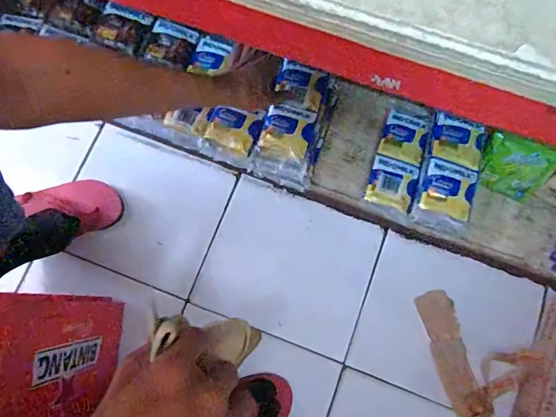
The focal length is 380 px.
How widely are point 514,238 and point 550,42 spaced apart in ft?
1.584

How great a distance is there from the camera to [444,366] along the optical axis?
2.164ft

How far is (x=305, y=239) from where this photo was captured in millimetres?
736

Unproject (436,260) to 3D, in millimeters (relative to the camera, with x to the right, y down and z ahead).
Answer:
(294, 97, 706)

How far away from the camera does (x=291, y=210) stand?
74.4 cm

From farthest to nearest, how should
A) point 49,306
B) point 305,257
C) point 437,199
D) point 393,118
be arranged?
point 305,257 > point 393,118 > point 437,199 > point 49,306

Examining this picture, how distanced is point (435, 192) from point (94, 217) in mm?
606

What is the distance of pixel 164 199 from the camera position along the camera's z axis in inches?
29.41

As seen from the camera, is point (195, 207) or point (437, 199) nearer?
point (437, 199)

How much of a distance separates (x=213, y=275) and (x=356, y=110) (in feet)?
1.330

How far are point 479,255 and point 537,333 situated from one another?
15.2cm

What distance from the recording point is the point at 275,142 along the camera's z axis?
0.615 meters

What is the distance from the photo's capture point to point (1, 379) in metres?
0.455

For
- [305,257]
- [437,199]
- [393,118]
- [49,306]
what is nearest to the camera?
[49,306]

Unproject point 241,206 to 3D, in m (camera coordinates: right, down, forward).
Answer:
(-0.071, -0.003, 0.744)

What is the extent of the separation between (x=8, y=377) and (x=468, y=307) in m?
0.702

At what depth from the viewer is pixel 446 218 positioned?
0.587m

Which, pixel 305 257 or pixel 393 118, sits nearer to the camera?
pixel 393 118

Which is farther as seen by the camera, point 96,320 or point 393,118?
point 393,118

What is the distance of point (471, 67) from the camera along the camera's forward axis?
0.244 m

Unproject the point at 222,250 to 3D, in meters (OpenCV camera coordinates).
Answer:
(-0.107, 0.081, 0.733)

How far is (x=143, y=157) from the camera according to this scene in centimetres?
75.4

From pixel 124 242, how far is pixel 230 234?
0.658ft
